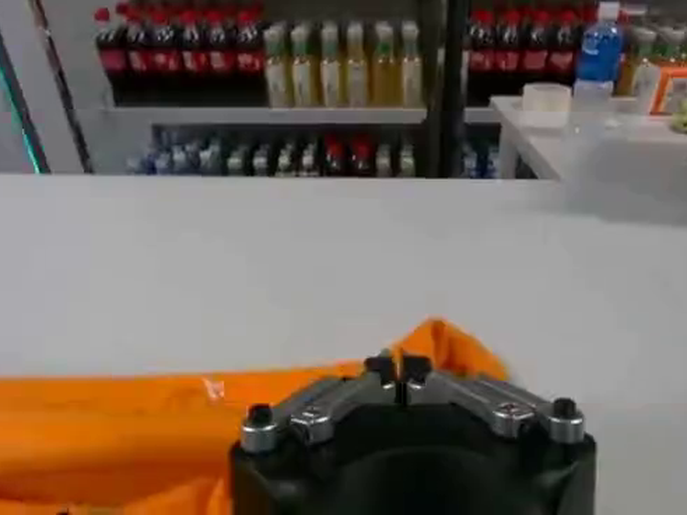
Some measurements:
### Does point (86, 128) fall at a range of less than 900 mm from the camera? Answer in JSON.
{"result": false}

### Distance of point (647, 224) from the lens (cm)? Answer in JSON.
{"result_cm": 47.0}

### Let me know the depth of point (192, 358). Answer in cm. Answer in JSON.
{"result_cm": 32.2}

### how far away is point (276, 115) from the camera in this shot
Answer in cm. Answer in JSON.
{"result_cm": 126.9}

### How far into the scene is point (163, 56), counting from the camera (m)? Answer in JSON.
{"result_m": 1.268}

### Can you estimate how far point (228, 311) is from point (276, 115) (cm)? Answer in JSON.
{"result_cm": 99.8}

